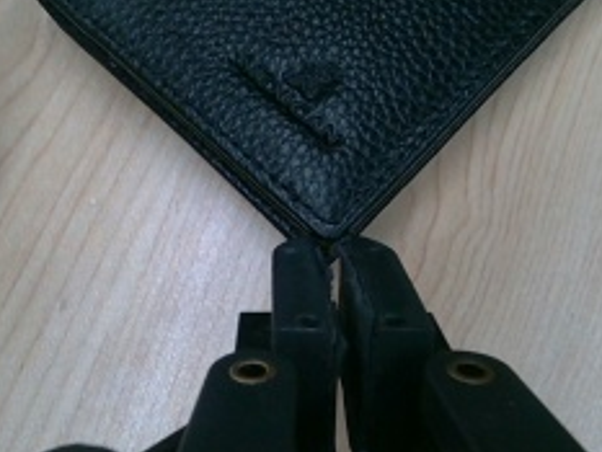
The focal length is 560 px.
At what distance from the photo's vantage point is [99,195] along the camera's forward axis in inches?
4.96

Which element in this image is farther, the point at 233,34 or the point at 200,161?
the point at 200,161

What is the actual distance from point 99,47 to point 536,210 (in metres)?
0.099

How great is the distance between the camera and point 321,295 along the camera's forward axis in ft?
0.274

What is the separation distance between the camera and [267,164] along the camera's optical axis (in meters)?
0.099

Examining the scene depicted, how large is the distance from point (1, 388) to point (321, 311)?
0.080m

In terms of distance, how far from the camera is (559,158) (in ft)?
0.430

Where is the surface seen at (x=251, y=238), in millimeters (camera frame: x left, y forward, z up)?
(11, 125, -3)

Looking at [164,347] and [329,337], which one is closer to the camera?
[329,337]

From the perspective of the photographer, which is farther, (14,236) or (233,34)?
(14,236)

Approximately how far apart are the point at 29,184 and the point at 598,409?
134mm

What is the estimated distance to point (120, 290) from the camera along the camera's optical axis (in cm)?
12.1

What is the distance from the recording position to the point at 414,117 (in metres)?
0.118

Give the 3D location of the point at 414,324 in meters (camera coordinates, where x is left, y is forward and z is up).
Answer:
(-0.015, 0.075, -0.013)

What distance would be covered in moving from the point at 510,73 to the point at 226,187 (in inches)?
2.67

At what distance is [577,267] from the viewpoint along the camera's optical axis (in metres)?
0.125

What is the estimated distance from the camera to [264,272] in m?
0.123
